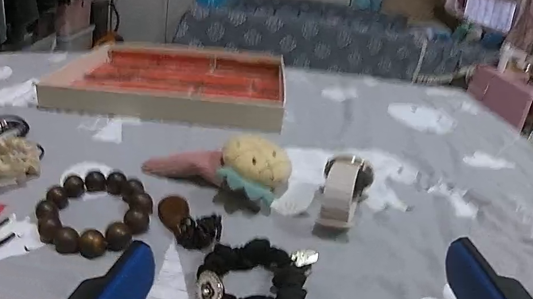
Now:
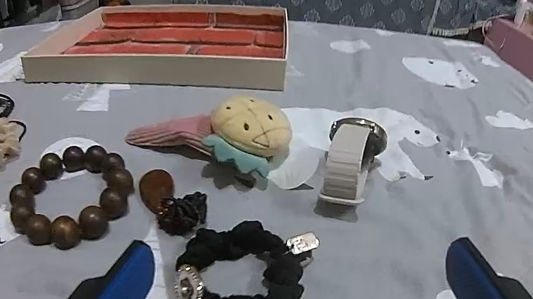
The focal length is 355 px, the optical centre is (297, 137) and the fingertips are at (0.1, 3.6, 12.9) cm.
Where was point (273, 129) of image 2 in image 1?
[277, 164]
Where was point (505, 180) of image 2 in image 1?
[479, 211]
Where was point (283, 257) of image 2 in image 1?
[288, 268]
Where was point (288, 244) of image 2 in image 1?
[292, 258]
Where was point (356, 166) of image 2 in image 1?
[348, 196]
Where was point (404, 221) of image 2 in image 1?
[389, 244]
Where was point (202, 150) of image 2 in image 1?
[213, 180]
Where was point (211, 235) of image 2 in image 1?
[226, 250]
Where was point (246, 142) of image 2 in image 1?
[253, 174]
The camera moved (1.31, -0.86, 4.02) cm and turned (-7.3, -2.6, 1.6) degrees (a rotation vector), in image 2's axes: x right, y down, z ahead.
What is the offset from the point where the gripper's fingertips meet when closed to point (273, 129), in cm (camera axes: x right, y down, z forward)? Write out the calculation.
In image 1: (277, 164)
Lens distortion: small
Without the rotation = (277, 164) rotated by (7.3, 2.6, -1.6) degrees = (293, 119)
Parallax in x = 293 - 273 = 20 px
Pixels from centre = 293 - 297 = -4 px
Depth = (focal length * move right - pixels from centre * move ahead) / parallax = (355 * 1.31 - (-4) * 4.02) / 20 = (465.05 - (-16.08)) / 20 = 481.13 / 20 = 24.1 cm
Right of the camera = (x - centre x) * depth / focal length = (273 - 297) * 24.1 / 355 = -1.6 cm
Down from the camera = (y - centre y) * depth / focal length = (129 - 137) * 24.1 / 355 = -0.5 cm
Offset = (right, down, depth) - fingertips = (-1.6, -0.5, 24.1) - (0.1, 3.6, 12.9) = (-1.7, -4.1, 11.2) cm
Would the fingertips close on that exact spot? no
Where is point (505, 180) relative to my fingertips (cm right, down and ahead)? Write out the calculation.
In image 1: (479, 211)
Lens distortion: too large to triangulate
Depth by eye ≈ 26.2 cm
Right of the camera ≈ 17.6 cm
Down from the camera ≈ 3.7 cm
Offset = (right, down, depth) - fingertips = (17.6, 3.7, 26.2) - (0.1, 3.6, 12.9) = (17.5, 0.1, 13.3) cm
Would the fingertips close on that exact spot? no
